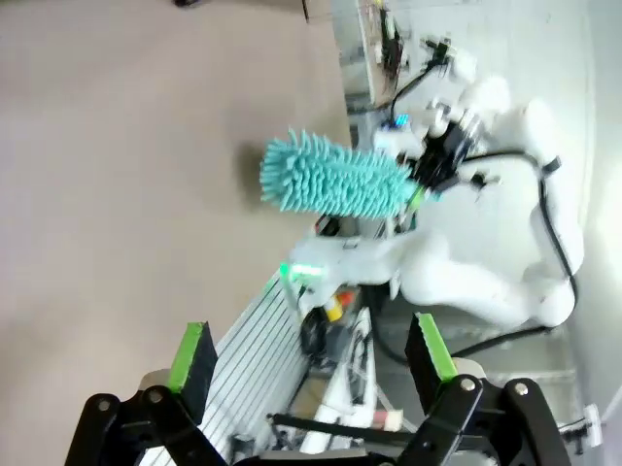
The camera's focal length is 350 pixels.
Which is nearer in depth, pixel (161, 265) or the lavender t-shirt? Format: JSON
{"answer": null}
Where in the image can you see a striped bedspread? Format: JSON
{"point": null}
